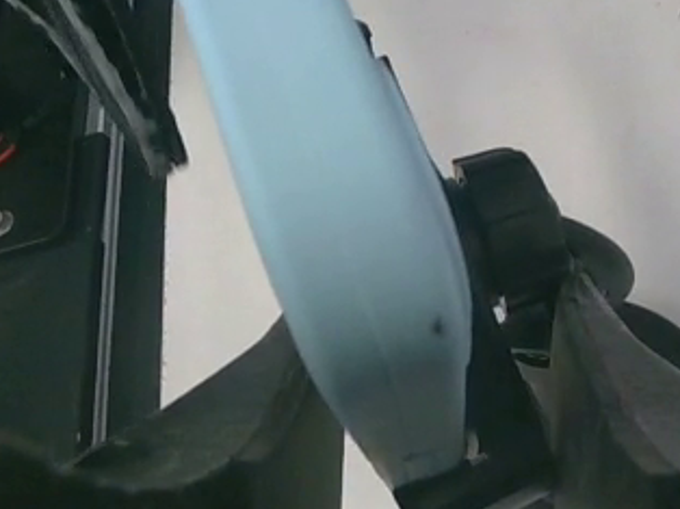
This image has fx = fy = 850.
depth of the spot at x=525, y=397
0.121 metres
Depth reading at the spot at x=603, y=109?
0.375 metres
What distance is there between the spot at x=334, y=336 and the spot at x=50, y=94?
0.442 metres
